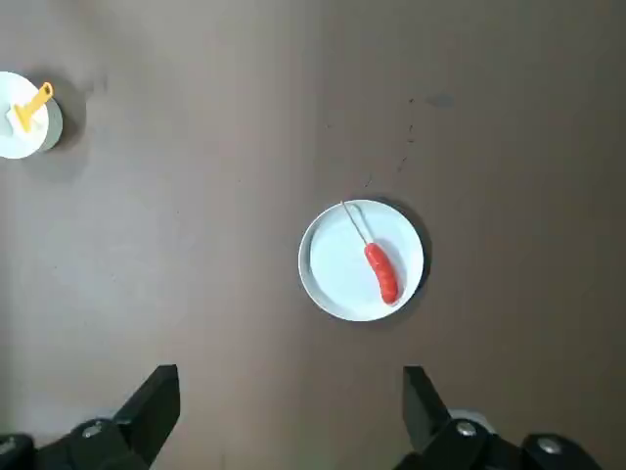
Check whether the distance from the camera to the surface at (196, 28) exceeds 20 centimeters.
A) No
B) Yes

B) Yes

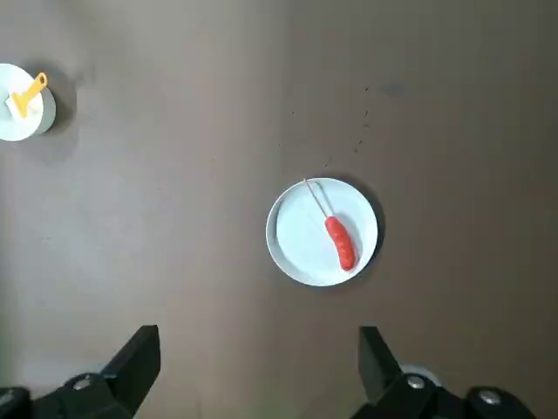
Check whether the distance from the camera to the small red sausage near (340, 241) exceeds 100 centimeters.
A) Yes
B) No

B) No

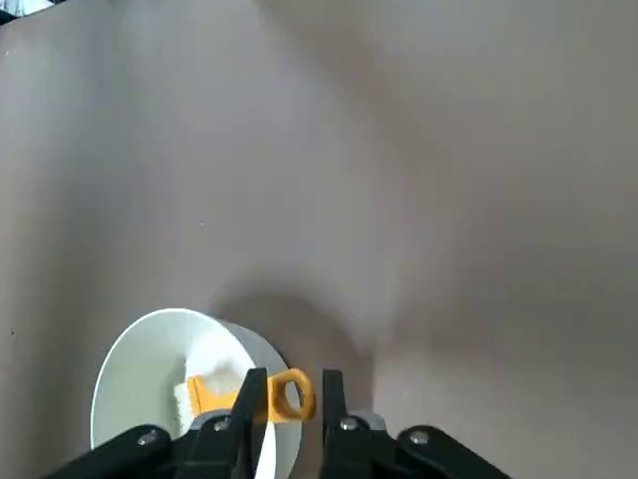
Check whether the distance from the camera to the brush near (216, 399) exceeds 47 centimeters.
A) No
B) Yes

A) No

